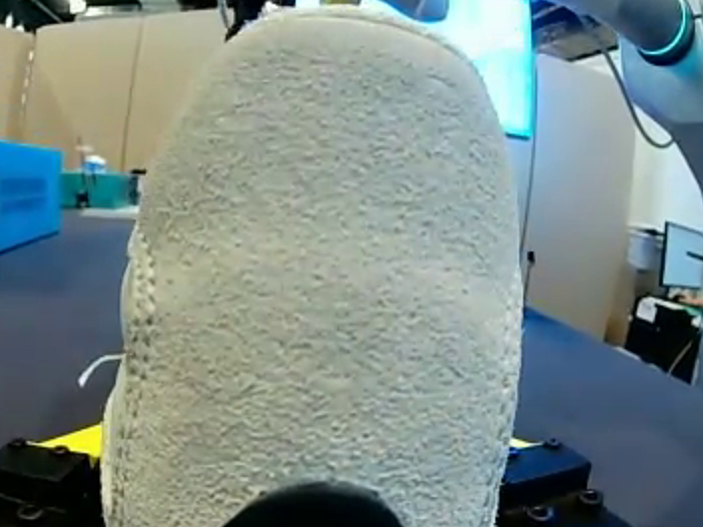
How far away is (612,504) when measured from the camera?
0.13 meters

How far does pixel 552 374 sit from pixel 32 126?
288.1cm

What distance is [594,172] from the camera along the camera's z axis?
7.616ft

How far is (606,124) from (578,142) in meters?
0.28

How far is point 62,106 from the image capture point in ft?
6.56

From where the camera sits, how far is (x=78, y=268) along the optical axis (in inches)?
15.05

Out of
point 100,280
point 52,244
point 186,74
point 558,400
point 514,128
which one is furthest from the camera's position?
point 186,74

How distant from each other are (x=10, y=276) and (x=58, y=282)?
59mm

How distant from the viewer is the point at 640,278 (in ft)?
7.87

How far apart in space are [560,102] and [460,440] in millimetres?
2730

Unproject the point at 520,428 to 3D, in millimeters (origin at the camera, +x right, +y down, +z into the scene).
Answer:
(91, 85, 197)

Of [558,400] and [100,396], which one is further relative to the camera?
[558,400]

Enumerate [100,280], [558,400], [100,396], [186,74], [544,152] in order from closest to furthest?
1. [100,396]
2. [558,400]
3. [100,280]
4. [186,74]
5. [544,152]

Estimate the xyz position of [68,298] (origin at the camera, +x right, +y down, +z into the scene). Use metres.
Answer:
(-0.229, 0.029, 0.289)

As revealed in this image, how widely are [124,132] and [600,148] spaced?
2.89 metres

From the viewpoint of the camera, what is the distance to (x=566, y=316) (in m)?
2.47

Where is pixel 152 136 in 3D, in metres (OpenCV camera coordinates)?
(-1.092, -0.718, 2.099)

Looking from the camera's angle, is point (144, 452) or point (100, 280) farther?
point (100, 280)

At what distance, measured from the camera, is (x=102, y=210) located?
5.103 ft

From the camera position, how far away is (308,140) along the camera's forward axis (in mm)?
46

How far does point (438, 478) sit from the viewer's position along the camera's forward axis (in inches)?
1.86

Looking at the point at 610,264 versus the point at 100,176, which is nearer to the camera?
the point at 100,176

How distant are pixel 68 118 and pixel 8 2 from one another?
12.966ft
